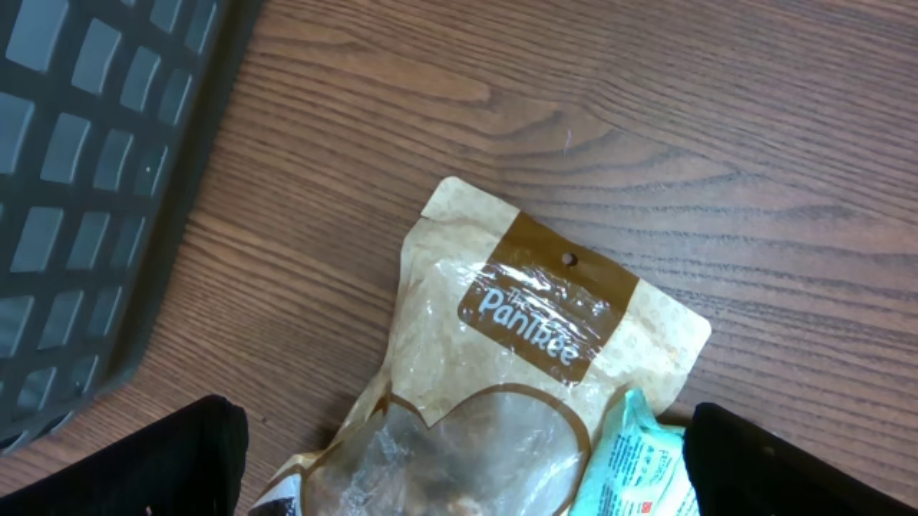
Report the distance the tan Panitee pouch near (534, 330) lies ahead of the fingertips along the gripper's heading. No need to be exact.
5 inches
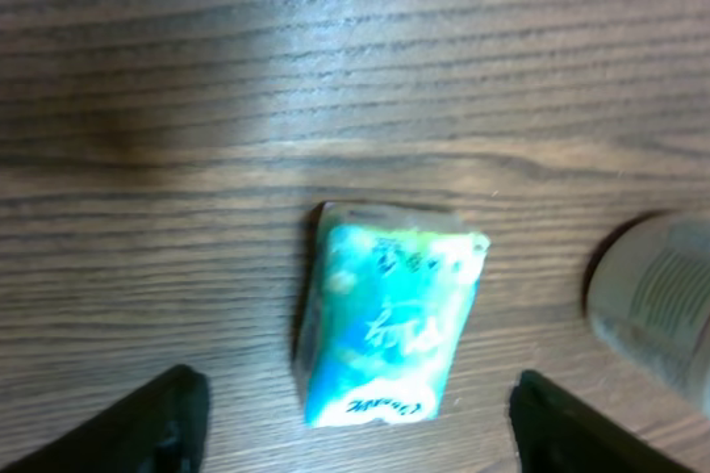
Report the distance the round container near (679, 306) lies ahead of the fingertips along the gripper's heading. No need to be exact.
2 inches
